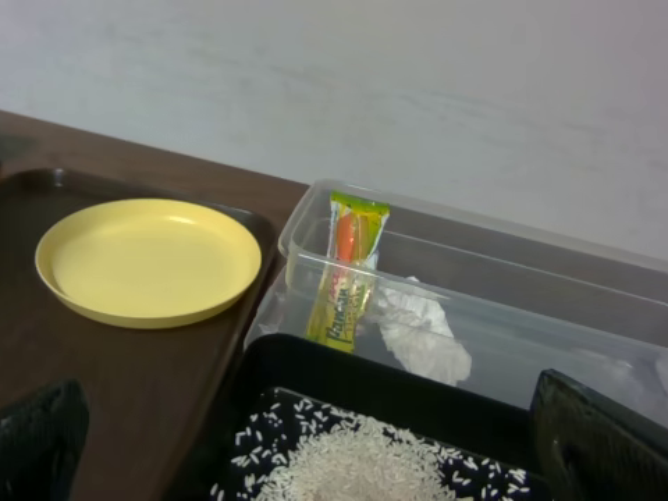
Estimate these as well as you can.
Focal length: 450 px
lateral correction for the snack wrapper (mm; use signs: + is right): 46
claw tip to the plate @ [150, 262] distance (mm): 337
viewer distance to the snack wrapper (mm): 350
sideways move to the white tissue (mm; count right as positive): 95
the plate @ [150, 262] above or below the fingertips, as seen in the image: above
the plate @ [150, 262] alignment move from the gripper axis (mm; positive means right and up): (-135, -108)
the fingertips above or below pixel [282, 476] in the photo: above
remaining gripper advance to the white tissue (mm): 195
